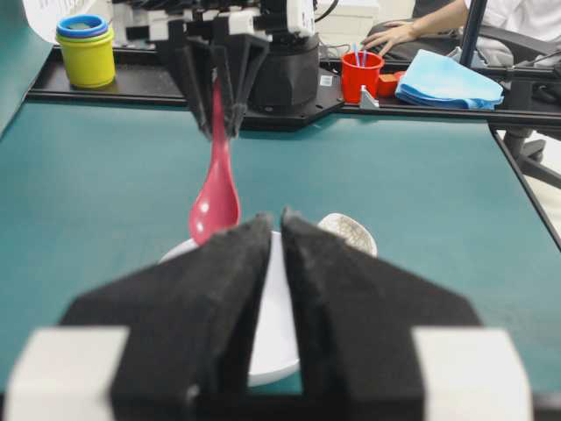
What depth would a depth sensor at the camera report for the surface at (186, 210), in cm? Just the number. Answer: 58.3
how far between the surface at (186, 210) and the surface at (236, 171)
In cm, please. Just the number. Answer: 9.1
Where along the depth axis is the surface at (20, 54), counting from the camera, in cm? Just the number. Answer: 76.6
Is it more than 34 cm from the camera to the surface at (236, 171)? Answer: yep
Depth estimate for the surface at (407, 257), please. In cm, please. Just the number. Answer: 54.0
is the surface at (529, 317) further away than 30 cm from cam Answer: yep
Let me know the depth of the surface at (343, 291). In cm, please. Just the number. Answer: 6.8
